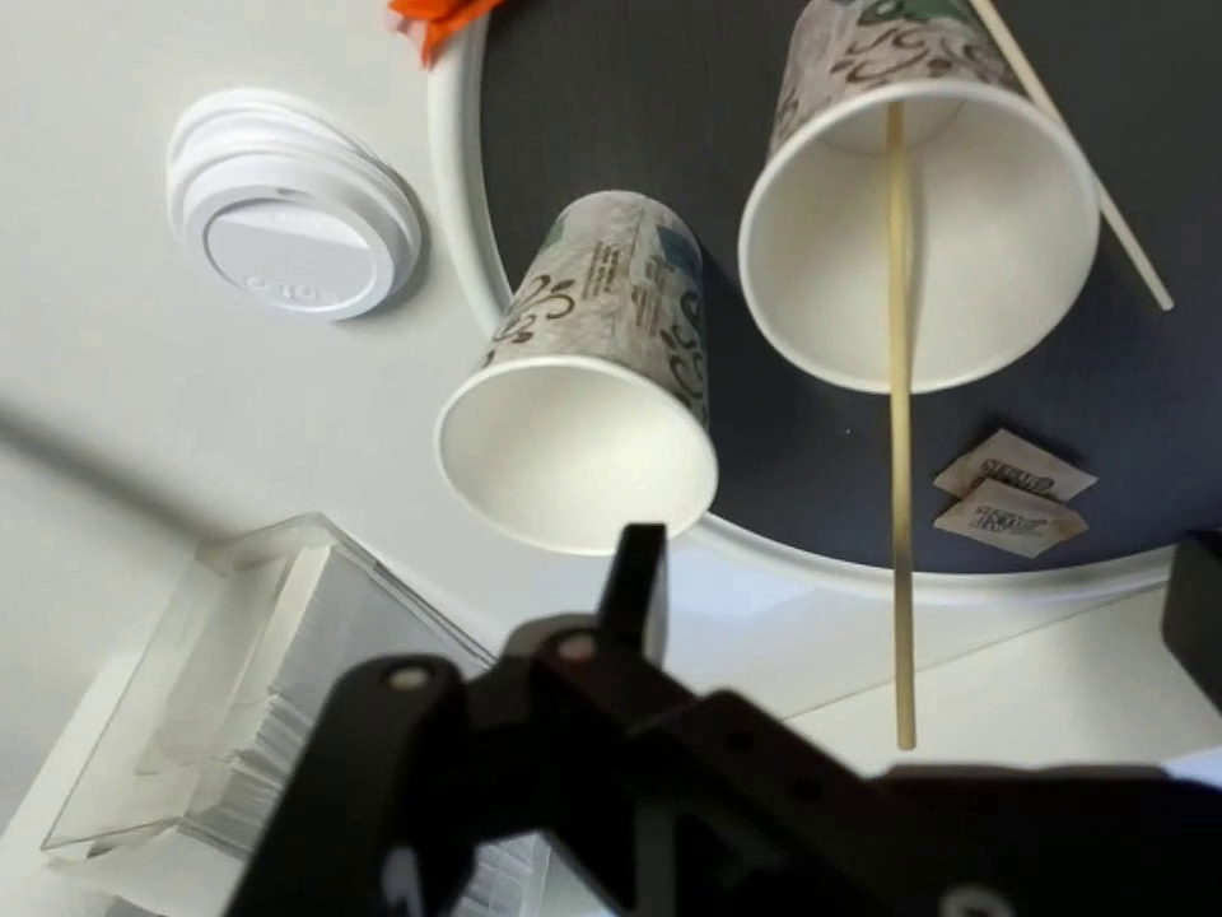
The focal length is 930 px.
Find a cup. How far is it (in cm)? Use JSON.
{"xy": [572, 441], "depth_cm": 32.0}
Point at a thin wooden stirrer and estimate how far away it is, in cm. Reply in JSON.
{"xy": [900, 176], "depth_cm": 25.2}
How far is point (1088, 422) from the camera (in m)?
0.424
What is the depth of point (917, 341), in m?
0.255
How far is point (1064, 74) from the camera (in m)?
0.309
